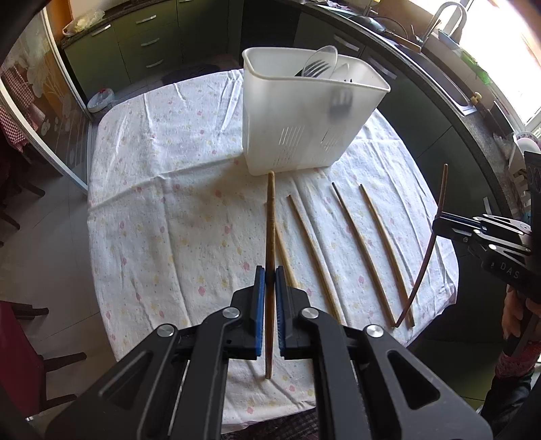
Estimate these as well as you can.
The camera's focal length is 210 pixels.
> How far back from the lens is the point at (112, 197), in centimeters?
24.0 centimeters
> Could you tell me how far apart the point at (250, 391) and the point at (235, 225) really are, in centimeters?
20.9 centimeters
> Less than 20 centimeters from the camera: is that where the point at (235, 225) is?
no
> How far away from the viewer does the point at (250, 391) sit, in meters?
0.187 meters
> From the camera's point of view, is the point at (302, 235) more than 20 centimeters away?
yes
